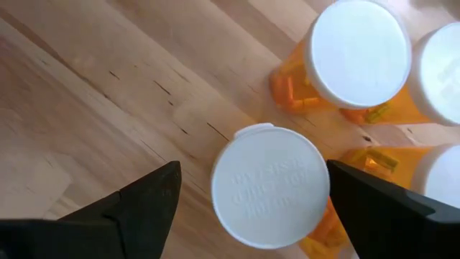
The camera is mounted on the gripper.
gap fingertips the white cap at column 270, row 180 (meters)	0.02
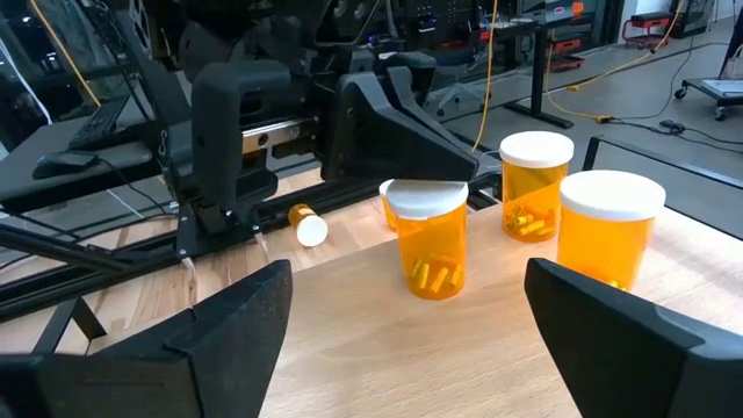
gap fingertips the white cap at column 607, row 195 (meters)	0.13
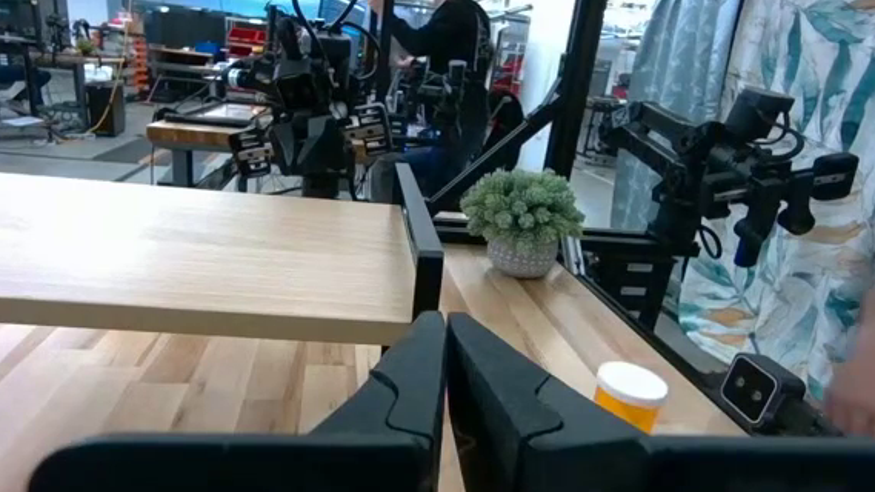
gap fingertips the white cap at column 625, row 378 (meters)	0.31
